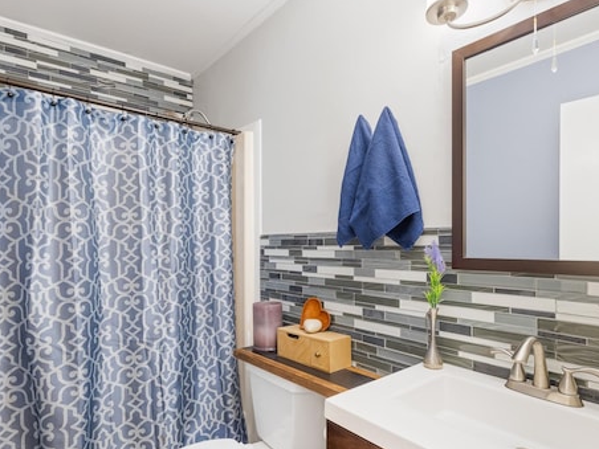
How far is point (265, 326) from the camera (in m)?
1.714
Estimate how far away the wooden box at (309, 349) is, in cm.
143.7
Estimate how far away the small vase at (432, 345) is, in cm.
116.6
